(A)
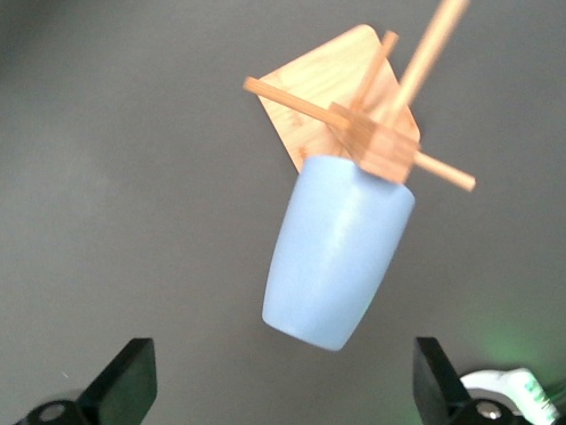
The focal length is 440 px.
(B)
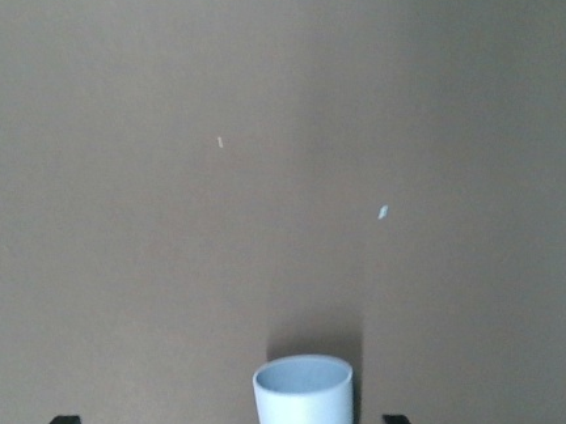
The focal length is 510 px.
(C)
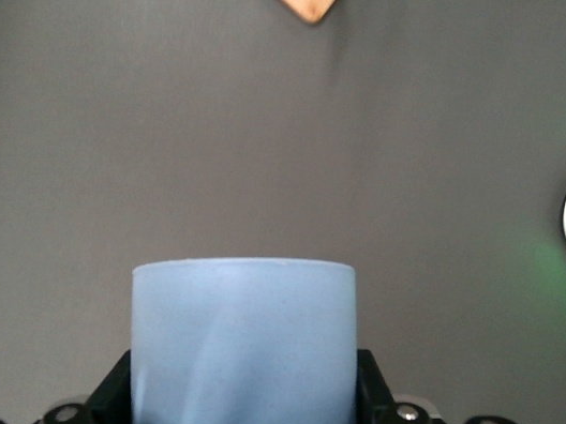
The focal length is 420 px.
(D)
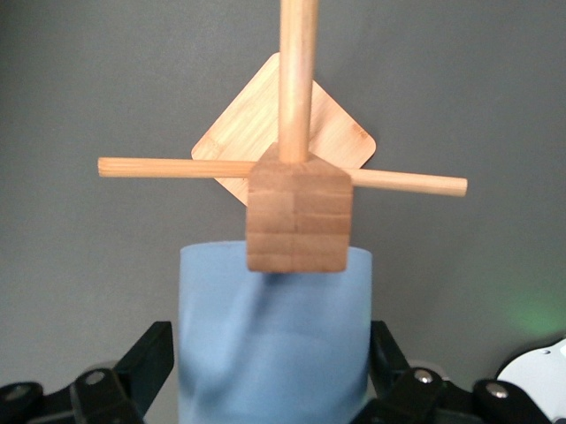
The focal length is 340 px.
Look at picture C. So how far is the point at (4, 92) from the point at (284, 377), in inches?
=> 19.7
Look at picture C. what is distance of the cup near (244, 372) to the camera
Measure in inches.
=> 4.3
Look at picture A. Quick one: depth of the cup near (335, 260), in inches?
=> 10.1
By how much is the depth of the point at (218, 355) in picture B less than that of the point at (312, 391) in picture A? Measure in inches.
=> 9.7
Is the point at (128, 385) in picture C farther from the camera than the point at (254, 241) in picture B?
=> nope
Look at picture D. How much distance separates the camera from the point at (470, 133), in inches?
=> 16.4
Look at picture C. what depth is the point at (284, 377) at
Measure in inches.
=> 4.3
